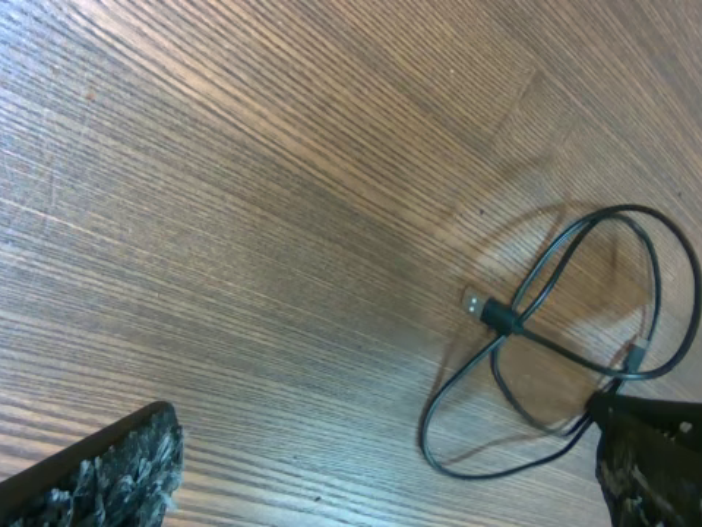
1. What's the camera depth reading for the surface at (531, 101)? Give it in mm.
Around 220 millimeters.
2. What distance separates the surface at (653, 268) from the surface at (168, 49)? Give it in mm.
Just about 295 millimeters.
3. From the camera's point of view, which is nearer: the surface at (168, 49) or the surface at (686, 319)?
The surface at (168, 49), I think.
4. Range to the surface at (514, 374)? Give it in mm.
268 millimeters, roughly.
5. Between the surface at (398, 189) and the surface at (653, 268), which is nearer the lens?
It looks like the surface at (398, 189) is nearer.
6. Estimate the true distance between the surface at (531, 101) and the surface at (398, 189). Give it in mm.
approx 81 millimeters
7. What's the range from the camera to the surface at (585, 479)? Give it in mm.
I'd estimate 327 millimeters.
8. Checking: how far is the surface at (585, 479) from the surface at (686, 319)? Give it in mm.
That's roughly 137 millimeters.
